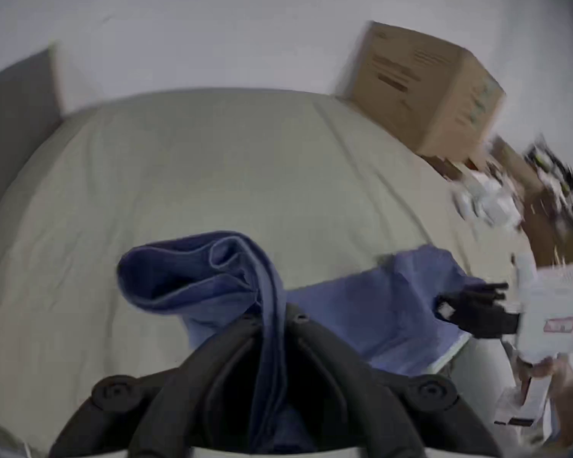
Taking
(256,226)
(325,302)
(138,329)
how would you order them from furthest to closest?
(256,226) > (325,302) > (138,329)

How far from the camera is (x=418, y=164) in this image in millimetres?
686

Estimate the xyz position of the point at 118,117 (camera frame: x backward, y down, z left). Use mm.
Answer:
(-573, -410, 622)

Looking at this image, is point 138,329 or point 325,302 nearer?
point 138,329

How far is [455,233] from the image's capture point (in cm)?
46.9

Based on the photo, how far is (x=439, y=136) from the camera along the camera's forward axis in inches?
27.18

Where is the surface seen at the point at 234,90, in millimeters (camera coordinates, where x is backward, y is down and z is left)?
(-857, -646, 237)

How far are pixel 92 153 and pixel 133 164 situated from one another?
0.190 m

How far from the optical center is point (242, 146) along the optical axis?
53.0 centimetres

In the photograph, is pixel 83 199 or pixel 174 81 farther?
pixel 174 81

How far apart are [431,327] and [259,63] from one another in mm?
1121

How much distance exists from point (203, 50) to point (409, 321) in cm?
113.2

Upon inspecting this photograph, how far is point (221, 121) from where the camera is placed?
615mm

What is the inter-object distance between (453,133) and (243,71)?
3.223 ft

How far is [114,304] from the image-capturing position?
23.1 centimetres

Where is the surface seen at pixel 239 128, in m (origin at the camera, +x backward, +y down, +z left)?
(-0.595, -0.302, 0.139)

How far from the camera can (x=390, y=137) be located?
0.808 m

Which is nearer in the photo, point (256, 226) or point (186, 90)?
point (256, 226)

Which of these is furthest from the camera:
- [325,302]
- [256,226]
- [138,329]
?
[256,226]

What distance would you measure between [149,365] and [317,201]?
40.0 centimetres

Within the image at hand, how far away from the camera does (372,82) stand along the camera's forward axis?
2.885 feet

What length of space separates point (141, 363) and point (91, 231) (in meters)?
0.254

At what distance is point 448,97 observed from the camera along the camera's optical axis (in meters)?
0.549
